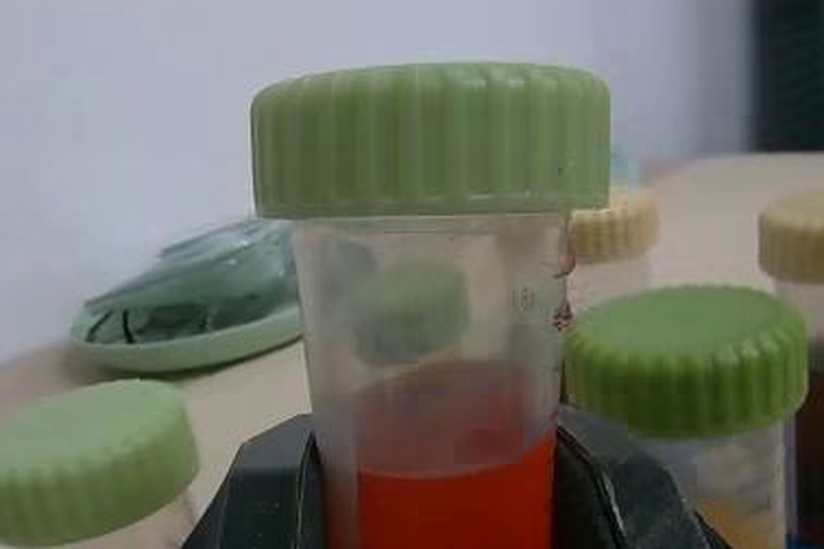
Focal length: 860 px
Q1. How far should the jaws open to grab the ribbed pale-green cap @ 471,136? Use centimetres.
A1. 1.1 centimetres

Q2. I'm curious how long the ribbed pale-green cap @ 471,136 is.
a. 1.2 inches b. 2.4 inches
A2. a

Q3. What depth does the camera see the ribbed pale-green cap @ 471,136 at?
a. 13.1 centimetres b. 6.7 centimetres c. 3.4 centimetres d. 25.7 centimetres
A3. b

